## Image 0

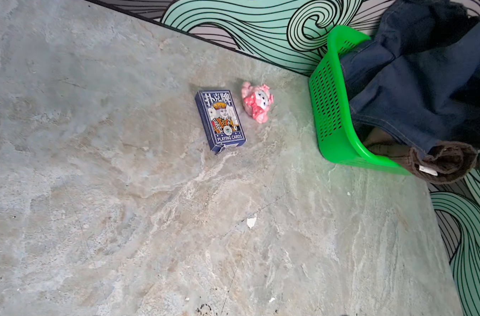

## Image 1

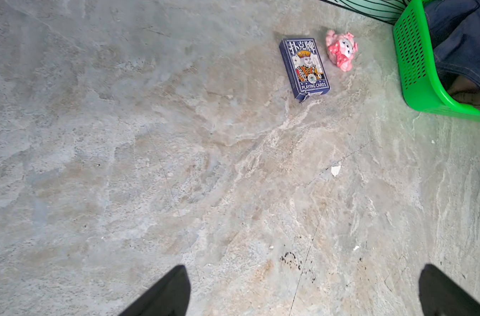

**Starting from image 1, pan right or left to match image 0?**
right

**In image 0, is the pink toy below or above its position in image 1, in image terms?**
below

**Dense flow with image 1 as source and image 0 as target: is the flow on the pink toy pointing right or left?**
left

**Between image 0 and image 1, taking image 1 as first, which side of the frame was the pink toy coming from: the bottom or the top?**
the top

